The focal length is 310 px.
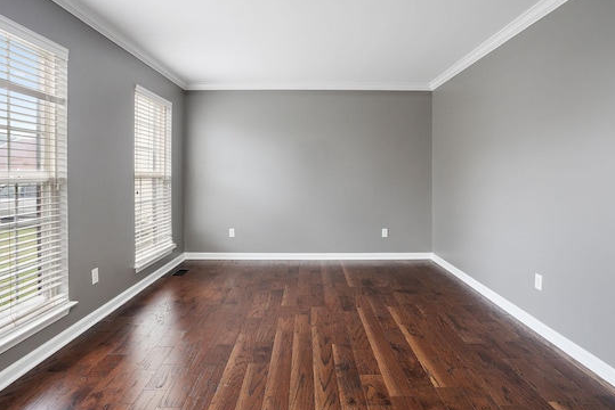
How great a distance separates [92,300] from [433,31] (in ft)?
12.1

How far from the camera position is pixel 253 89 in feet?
14.0

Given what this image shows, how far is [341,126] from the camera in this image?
4.36m

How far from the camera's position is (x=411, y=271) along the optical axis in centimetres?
399

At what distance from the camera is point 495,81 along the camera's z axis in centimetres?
293

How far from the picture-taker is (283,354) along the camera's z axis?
2.17 m

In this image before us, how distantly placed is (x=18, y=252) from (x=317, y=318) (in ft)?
6.94

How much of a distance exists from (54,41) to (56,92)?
0.34 meters

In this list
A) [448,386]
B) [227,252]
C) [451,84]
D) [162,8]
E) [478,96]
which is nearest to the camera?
[448,386]

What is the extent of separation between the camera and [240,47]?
10.0 feet

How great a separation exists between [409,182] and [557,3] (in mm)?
2529

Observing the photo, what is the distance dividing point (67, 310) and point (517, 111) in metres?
3.86

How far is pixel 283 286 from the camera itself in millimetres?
3476

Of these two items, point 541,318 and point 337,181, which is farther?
point 337,181

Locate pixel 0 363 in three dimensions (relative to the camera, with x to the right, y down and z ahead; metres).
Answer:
(-1.74, 0.90, 1.82)

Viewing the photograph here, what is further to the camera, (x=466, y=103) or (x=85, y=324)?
(x=466, y=103)

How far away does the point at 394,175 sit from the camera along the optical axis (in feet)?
14.5

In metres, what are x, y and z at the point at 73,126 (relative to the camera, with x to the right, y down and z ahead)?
(-1.74, -0.59, 2.33)

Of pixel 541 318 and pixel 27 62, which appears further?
pixel 541 318

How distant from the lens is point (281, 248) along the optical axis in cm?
449

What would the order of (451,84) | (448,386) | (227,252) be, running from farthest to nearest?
(227,252) > (451,84) > (448,386)

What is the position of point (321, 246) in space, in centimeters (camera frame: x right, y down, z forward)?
(19, 58, 449)

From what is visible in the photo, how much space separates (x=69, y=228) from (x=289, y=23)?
2330 millimetres
